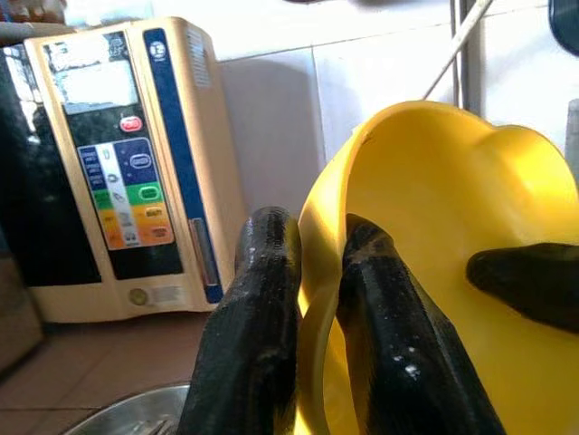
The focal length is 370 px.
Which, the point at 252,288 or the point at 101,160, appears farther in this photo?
the point at 101,160

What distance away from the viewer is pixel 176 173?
1.096ft

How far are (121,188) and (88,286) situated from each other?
11.3 cm

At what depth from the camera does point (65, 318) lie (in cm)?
38.4

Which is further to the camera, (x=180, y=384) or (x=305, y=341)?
(x=180, y=384)

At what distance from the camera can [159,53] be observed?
0.310 meters

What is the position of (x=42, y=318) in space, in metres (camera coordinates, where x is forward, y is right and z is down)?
(0.387, -0.267, 0.109)

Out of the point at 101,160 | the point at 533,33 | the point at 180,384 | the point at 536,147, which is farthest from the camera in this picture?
the point at 533,33

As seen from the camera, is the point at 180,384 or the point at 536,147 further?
the point at 180,384

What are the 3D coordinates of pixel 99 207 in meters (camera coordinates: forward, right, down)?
(0.345, -0.183, -0.008)

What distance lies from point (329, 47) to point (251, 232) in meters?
0.432

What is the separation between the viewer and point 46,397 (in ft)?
1.018

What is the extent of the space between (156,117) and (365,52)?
27.3cm

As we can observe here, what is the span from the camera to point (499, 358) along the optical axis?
0.153m

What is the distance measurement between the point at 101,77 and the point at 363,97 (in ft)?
0.973

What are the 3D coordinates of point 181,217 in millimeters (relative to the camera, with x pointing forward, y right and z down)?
(344, -105, 1)

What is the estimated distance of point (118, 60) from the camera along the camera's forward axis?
312mm

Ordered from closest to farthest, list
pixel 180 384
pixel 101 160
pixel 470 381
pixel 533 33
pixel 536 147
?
pixel 470 381, pixel 536 147, pixel 180 384, pixel 101 160, pixel 533 33

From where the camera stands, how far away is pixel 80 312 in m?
0.380

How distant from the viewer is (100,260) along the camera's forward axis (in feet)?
1.182

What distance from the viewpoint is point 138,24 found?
12.06 inches

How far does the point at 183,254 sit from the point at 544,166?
29.7 cm

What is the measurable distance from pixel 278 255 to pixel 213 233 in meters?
0.285
